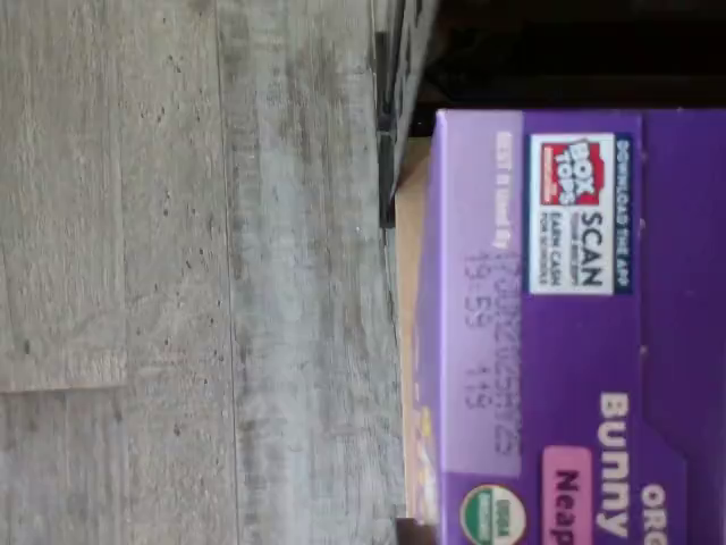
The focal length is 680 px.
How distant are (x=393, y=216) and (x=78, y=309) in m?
0.18

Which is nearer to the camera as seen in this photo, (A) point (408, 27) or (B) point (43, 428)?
(A) point (408, 27)

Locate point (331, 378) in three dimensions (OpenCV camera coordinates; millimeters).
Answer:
(-23, 52, 377)

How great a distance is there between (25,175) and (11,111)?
0.04 metres

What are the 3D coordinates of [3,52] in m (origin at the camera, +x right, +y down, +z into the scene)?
(-0.204, -0.128, 0.380)

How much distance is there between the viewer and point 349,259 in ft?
1.25

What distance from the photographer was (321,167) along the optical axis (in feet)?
1.25

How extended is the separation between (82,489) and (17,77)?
8.96 inches

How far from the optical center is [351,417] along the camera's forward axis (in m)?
0.38

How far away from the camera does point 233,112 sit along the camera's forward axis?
382 mm

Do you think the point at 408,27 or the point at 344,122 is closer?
the point at 408,27

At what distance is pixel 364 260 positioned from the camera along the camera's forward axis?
1.251 feet

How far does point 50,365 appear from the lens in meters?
0.37

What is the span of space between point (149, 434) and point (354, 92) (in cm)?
21.9

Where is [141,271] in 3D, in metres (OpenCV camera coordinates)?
(-0.127, -0.007, 0.377)

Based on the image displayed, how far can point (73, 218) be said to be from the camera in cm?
37.7

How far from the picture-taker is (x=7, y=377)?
0.37 m

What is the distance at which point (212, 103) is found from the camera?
382 millimetres

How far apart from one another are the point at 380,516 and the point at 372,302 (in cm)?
11.6

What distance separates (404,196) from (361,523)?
183 millimetres
